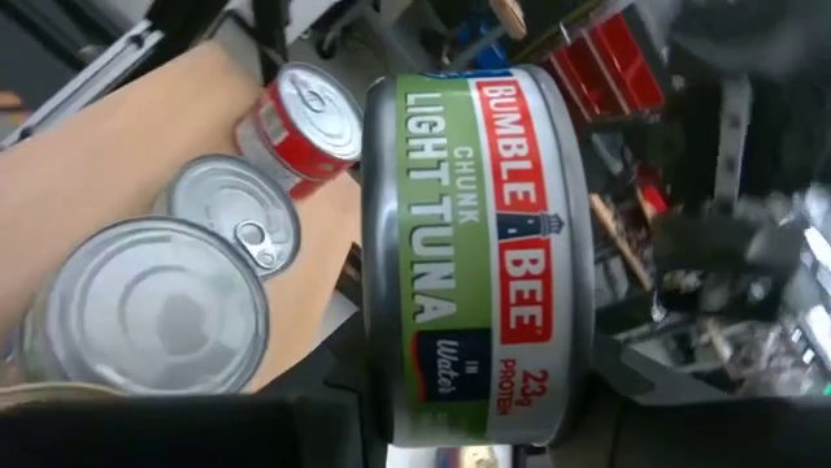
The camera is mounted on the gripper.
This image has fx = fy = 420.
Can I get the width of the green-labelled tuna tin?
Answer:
36 millimetres
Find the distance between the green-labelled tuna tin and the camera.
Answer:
65 millimetres
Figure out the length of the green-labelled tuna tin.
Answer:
68 millimetres
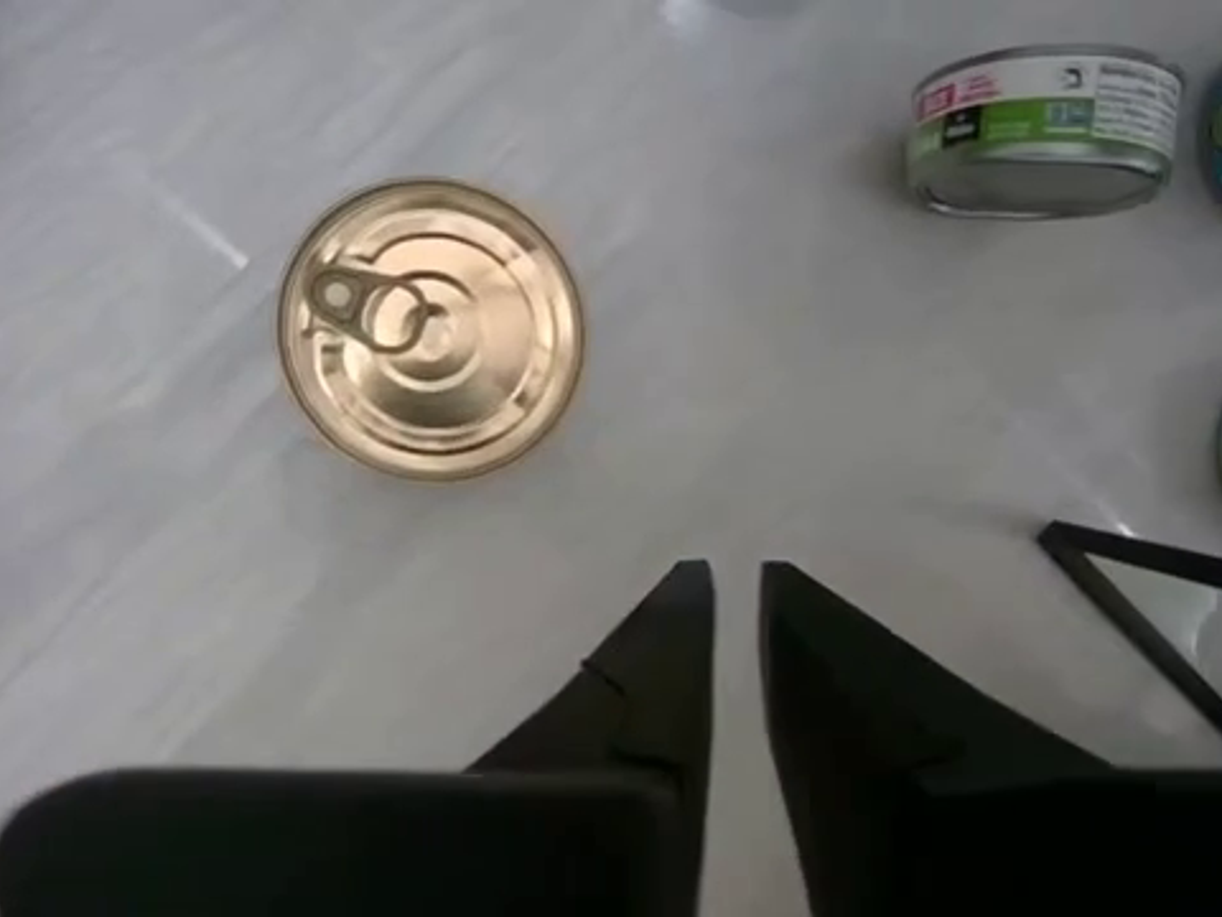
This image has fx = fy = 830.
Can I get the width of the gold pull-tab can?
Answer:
83 millimetres
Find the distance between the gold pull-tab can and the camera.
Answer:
234 millimetres
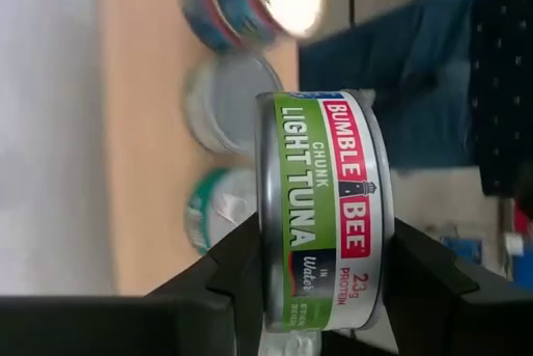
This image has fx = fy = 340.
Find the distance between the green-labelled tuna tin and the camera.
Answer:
83 millimetres
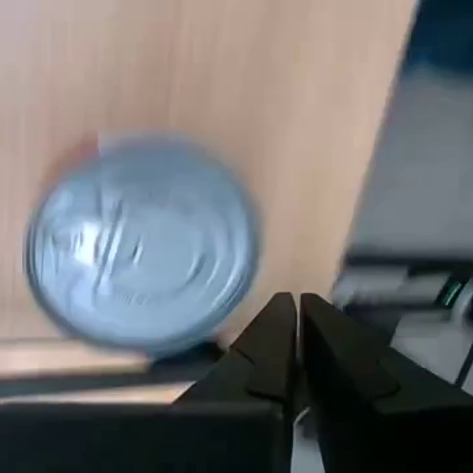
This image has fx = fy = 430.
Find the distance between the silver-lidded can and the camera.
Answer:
153 millimetres
